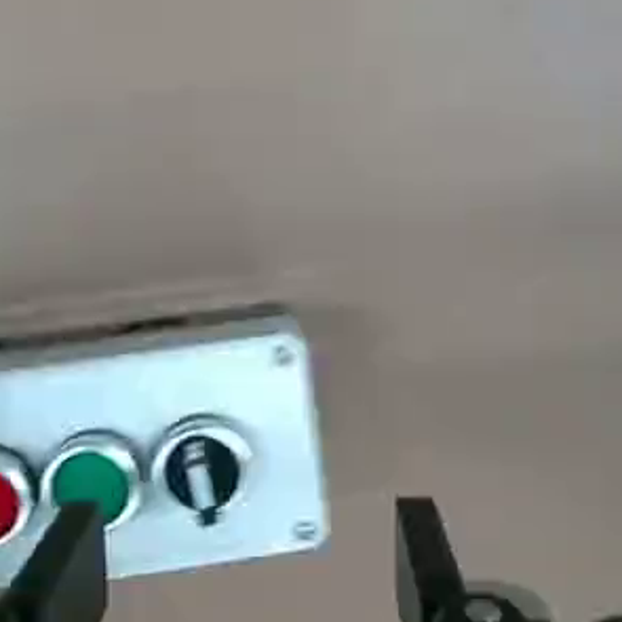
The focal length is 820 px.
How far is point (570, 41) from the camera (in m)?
0.32
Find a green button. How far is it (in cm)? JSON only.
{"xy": [89, 477], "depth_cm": 24.4}
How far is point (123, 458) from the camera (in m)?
0.25
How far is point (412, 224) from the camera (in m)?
0.33
